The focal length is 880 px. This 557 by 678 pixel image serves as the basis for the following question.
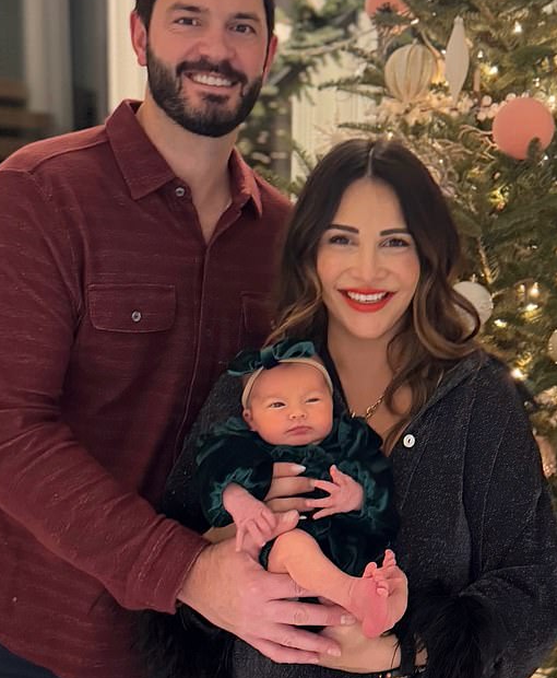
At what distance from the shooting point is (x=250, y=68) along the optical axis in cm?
159

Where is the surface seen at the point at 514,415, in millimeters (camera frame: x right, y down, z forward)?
(345, 110, 1284)

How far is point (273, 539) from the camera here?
121cm

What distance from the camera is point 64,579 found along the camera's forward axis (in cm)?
151

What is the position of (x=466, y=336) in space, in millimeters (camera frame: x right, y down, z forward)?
(297, -4, 1387)

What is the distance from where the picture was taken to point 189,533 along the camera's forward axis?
1.29 metres

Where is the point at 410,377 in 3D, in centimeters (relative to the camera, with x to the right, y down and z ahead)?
(20, 6, 135)

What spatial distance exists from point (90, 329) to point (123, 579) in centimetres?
42

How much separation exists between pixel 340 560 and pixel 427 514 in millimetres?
167

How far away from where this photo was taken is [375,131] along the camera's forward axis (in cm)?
197

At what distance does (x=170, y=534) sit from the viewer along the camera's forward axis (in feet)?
4.18

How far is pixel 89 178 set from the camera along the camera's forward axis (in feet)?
4.93

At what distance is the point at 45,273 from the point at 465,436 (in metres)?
0.70

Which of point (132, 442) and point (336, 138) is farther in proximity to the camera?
point (336, 138)

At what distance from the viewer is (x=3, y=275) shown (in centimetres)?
137

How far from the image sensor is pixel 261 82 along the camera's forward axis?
1.63 metres

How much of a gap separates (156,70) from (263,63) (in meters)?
0.21

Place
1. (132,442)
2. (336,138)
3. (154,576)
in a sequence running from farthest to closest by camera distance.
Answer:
(336,138) > (132,442) > (154,576)

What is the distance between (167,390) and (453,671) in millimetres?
644

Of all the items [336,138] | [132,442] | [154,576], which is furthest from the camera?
[336,138]

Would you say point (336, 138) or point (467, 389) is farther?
point (336, 138)

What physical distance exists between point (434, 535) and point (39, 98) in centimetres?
304
